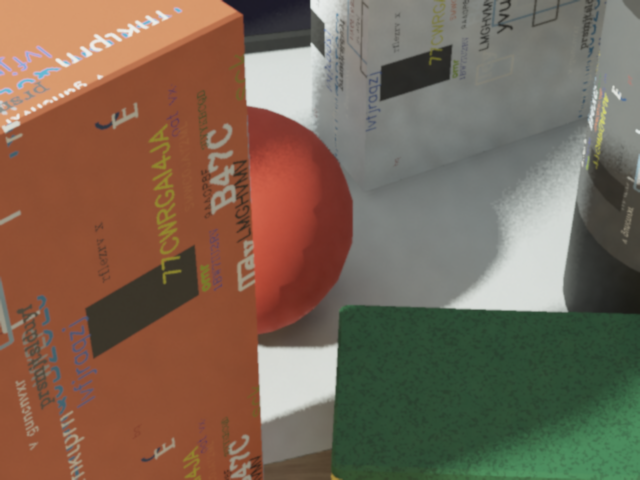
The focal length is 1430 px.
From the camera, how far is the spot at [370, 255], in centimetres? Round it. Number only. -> 48
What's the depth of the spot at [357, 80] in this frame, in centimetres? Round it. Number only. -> 48
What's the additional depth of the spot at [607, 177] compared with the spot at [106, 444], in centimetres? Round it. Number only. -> 9
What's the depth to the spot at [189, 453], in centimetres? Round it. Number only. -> 35
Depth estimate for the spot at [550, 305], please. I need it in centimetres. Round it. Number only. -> 47
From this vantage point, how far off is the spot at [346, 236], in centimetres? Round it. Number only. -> 43
